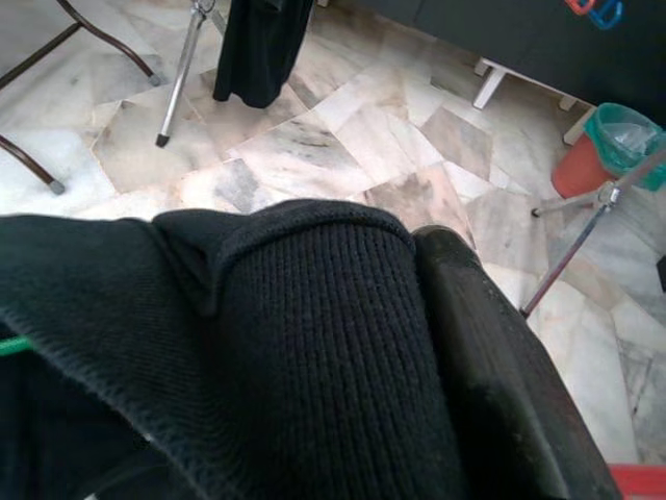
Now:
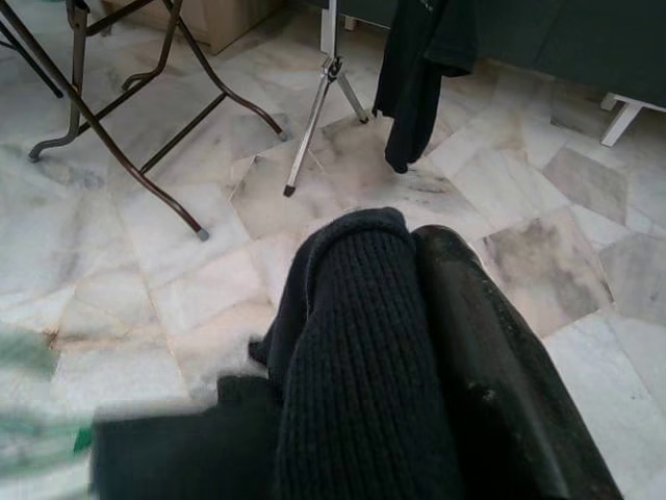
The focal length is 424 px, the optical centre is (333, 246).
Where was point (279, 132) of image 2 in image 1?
[150, 75]
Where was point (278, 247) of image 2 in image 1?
[149, 201]
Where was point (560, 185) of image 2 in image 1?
[436, 143]
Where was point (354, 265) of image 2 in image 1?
on the gripper
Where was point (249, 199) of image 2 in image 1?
[114, 148]
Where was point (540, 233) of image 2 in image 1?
[416, 187]
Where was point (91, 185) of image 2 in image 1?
out of view
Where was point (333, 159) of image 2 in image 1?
[213, 109]
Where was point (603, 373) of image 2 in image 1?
hidden
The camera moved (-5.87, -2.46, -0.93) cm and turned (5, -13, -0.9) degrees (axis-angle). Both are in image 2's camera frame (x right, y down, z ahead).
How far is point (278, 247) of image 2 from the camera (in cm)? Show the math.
In image 1: (149, 201)
Lens distortion: small
Without the rotation = (149, 201) rotated by (-5, 13, 0.9) degrees = (256, 238)
Shift in x = 256 − 278 = -22 px
Pixels from centre = 256 − 333 = -77 px
Depth = (focal length × move right − pixels from centre × move ahead) ÷ shift = (424 × (-5.87) − (-77) × (-0.93)) ÷ (-22) = (-2488.88 − 71.61) ÷ (-22) = -2560.49 ÷ (-22) = 116.4 cm
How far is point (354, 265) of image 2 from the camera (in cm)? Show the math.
In image 1: it moves with the camera, so can't triangulate
Depth by eye ≈ 7.0 cm
